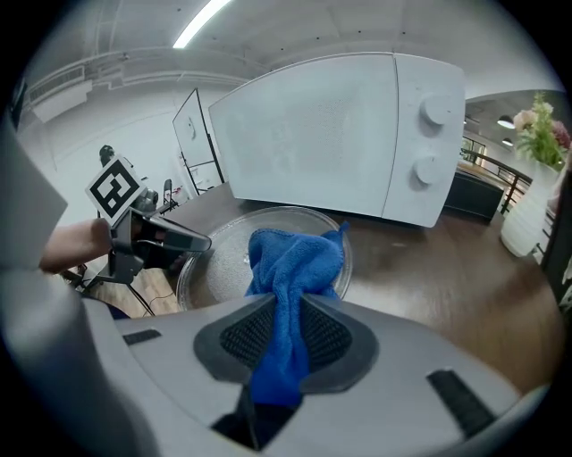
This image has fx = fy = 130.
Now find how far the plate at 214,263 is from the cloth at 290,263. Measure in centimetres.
15

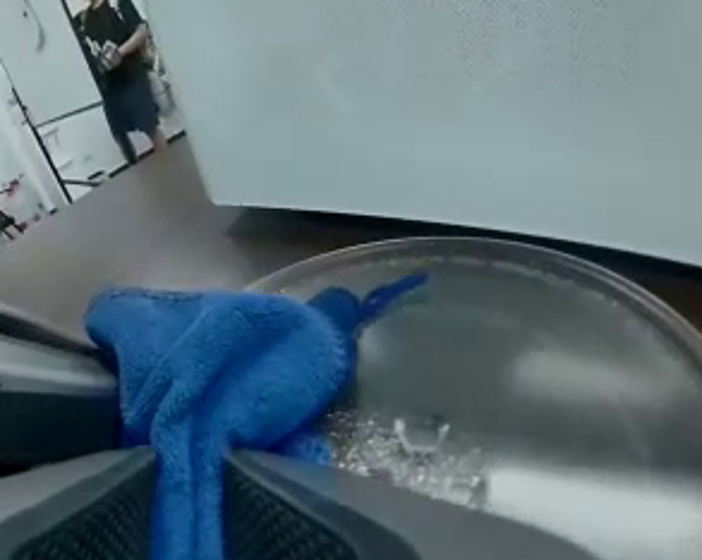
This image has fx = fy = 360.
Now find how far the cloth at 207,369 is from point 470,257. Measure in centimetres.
15

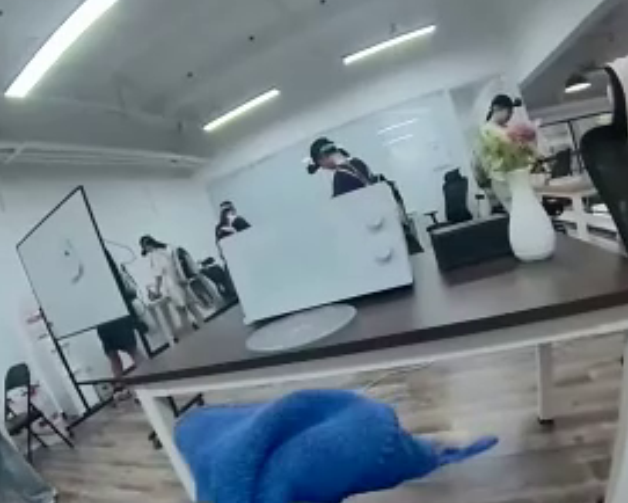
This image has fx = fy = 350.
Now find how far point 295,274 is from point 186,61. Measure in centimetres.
482

